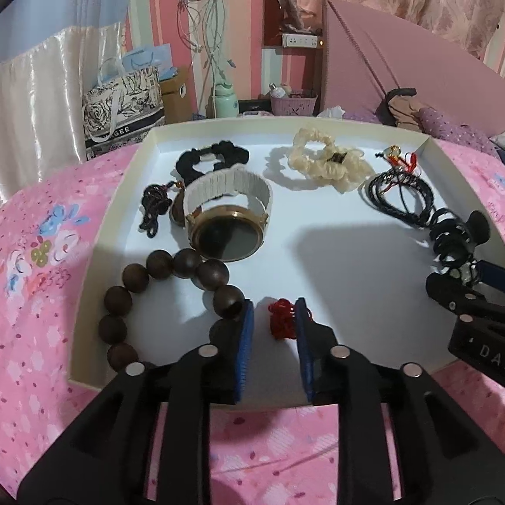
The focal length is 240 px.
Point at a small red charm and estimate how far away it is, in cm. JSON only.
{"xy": [282, 311], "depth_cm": 13.1}
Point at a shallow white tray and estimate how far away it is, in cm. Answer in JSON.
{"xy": [360, 267], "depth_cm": 16.1}
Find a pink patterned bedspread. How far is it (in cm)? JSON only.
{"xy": [263, 451], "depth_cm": 9.5}
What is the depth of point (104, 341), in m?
0.11
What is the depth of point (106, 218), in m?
0.14
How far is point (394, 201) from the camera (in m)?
0.20
